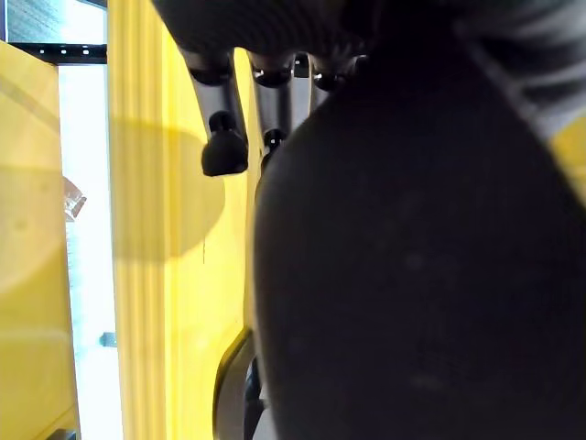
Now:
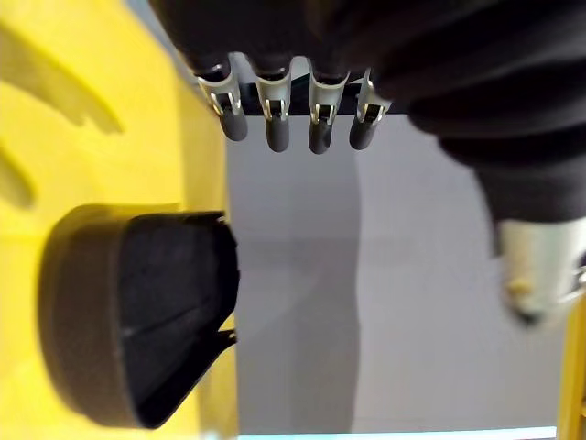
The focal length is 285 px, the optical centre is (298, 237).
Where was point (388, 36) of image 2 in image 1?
on the gripper
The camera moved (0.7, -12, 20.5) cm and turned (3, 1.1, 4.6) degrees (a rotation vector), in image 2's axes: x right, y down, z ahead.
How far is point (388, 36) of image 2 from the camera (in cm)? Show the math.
Same point in image 1: it moves with the camera, so can't triangulate
Estimated depth ≈ 5.3 cm
